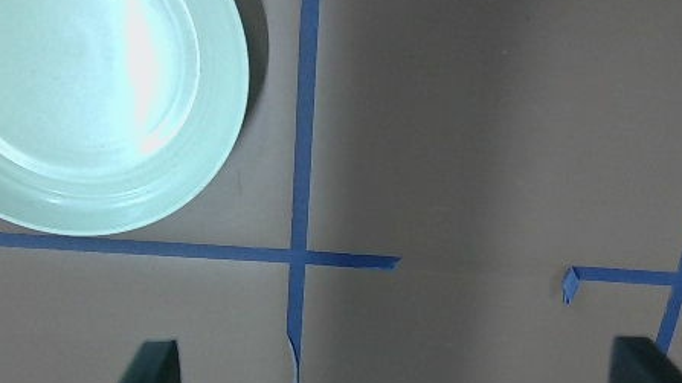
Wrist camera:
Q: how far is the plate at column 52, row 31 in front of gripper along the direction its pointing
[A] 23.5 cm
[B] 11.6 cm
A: [A]
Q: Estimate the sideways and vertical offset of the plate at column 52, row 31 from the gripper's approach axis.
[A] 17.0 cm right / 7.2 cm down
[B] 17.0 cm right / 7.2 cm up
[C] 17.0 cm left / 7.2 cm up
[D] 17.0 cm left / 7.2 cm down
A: [C]
